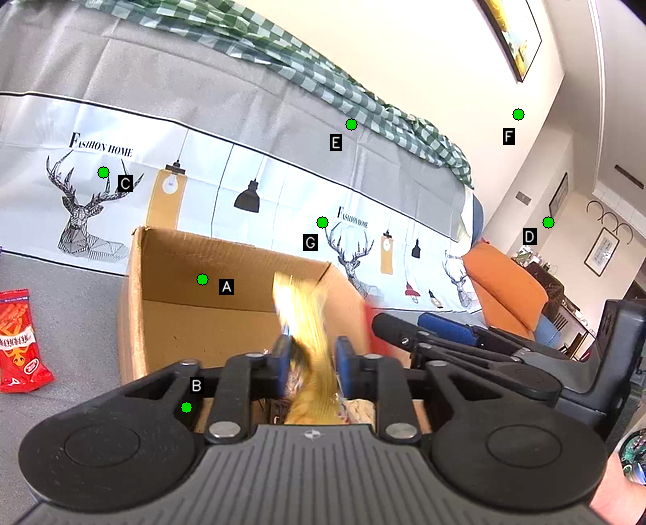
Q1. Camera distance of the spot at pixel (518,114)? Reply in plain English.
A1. The depth is 130.9 cm.

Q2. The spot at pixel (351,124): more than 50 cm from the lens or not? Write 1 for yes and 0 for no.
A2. 1

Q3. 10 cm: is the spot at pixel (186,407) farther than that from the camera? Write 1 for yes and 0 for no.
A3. 0

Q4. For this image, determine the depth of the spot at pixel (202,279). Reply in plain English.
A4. Estimated at 35.2 cm.

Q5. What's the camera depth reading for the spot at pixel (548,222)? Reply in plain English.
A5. I'd estimate 282.6 cm.

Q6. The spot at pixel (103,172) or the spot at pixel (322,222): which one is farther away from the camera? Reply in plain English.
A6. The spot at pixel (322,222), by depth.

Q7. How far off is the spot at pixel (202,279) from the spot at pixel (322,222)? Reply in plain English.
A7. Somewhere around 41.3 cm.

